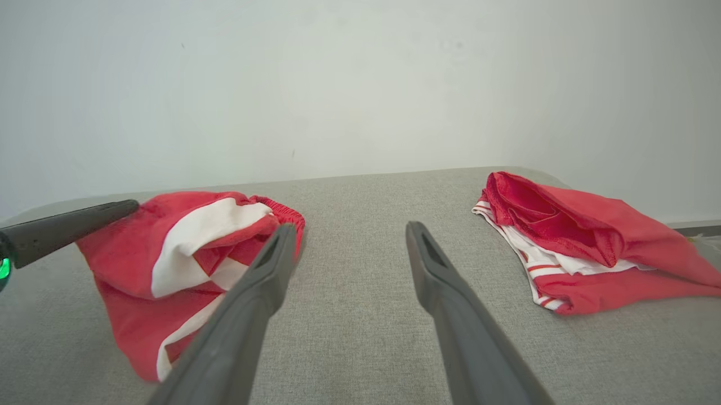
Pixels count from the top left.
Question: Camera distance of the folded garment @ (585, 242)? Round it.
Answer: About 25cm from the camera.

Question: Please report the distance between the lens and the spot at (341, 95). Round it.
Answer: It's roughly 62cm from the lens.

Question: Length of the straight line joining the folded garment @ (585, 242) and the spot at (443, 266)? Round it.
Answer: ~25cm

